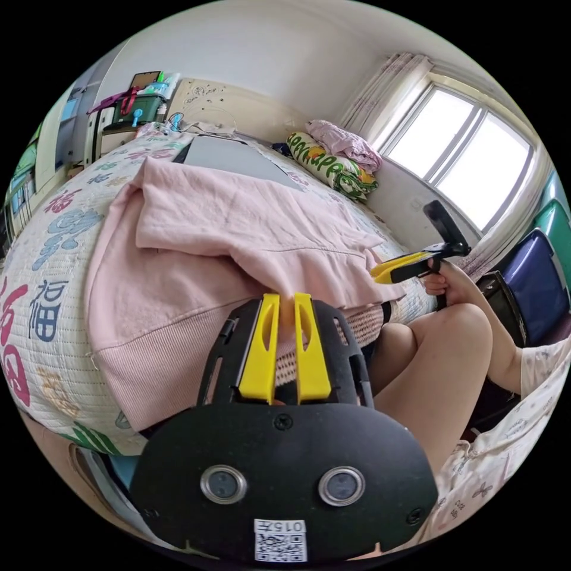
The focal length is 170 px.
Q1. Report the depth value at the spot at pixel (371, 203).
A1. 5.0 feet.

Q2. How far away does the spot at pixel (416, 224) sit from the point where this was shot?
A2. 3.9 feet.

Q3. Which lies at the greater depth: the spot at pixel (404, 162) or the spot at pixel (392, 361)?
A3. The spot at pixel (404, 162).

